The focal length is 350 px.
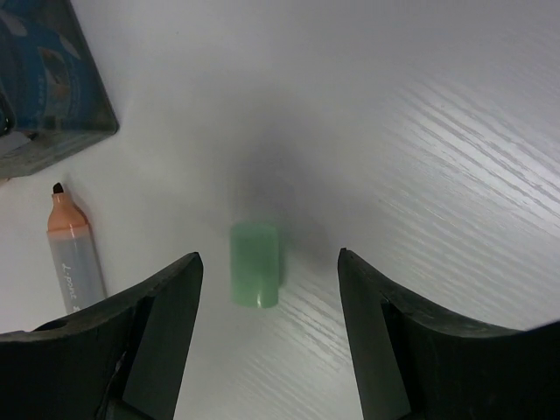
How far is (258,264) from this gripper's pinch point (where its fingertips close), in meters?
0.01

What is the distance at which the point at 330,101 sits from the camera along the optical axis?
0.16 metres

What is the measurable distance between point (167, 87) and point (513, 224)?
0.17 meters

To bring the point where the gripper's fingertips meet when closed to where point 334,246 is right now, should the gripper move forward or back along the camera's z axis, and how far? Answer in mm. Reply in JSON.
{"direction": "forward", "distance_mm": 19}

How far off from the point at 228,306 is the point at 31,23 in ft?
0.52

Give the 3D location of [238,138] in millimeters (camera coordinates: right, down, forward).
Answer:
(-21, -36, 170)

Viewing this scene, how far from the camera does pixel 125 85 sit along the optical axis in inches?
7.10

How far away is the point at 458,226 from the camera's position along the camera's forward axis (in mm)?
152

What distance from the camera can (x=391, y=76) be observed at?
0.15m

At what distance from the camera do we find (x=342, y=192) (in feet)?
0.53

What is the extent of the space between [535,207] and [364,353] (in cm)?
10.1

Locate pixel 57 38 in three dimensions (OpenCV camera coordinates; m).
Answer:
(-0.103, -0.080, 0.156)

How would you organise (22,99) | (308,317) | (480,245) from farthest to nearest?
(308,317)
(480,245)
(22,99)

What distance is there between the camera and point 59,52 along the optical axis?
0.15 meters

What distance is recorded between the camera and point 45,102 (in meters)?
0.14

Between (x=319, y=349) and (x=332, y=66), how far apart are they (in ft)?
0.46

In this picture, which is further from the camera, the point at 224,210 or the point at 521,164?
the point at 224,210

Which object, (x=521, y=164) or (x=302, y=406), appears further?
(x=302, y=406)

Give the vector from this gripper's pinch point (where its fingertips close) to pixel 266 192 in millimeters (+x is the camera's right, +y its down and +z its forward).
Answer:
(-2, -29, 23)

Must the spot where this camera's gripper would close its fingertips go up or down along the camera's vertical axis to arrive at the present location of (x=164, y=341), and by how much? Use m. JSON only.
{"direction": "down", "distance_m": 0.019}

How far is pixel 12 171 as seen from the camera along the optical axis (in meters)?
0.18

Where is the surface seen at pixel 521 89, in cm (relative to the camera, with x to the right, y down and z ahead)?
(9.6, -4.9, 13.7)

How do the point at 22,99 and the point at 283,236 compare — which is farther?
the point at 283,236

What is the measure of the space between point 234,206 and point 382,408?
11.7 cm

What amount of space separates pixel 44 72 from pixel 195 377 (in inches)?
6.88

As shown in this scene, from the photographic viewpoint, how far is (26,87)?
13.2 cm

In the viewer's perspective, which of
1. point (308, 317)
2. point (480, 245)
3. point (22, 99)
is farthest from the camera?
point (308, 317)
